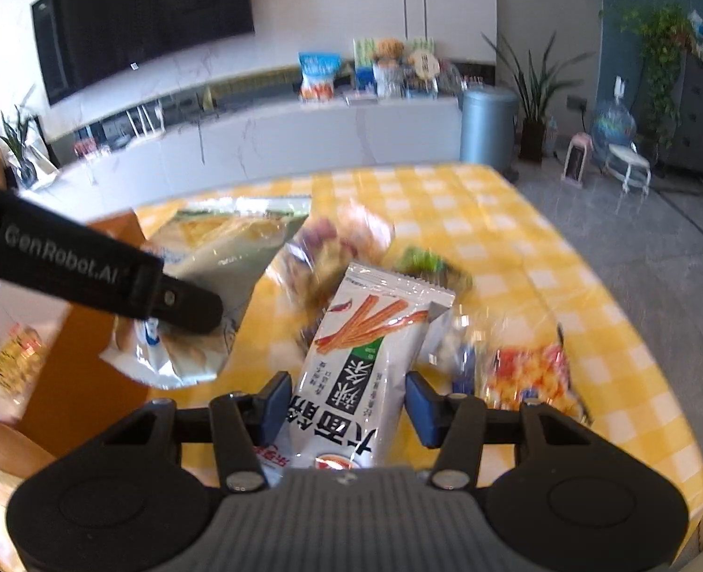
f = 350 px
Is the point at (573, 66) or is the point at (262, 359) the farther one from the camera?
The point at (573, 66).
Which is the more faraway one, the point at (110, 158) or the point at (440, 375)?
Probably the point at (110, 158).
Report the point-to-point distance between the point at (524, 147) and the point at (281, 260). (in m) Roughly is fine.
Looks like 1.7 meters.
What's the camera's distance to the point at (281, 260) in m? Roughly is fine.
It's about 0.3 meters away.
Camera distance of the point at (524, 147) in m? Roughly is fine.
Close to 1.5 meters.
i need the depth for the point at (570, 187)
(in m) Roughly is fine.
It's about 1.4 meters away.
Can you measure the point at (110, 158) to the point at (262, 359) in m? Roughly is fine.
About 1.6 meters, straight-line.
